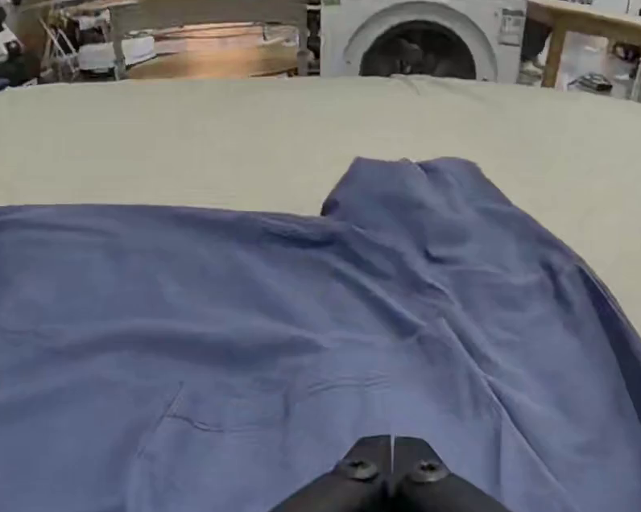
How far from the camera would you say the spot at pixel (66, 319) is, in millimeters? approx. 280 millimeters
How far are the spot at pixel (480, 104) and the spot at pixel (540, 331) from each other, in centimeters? approx. 55.7 centimeters
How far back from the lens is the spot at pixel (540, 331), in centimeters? approx. 25.1 centimeters
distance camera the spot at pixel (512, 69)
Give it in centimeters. approx. 117.6 centimeters
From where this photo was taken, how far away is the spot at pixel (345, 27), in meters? approx. 1.194 meters
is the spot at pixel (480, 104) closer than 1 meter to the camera yes
